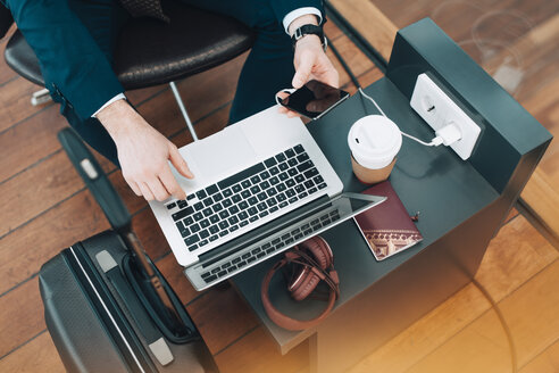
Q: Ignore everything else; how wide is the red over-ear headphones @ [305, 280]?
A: Approximately 0.15 metres
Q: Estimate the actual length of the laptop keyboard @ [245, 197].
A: Approximately 0.26 metres
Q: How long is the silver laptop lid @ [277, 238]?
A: Approximately 0.35 metres
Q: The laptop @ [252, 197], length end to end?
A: Approximately 0.35 metres
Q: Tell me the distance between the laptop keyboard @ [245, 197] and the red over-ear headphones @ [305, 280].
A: Approximately 0.20 metres
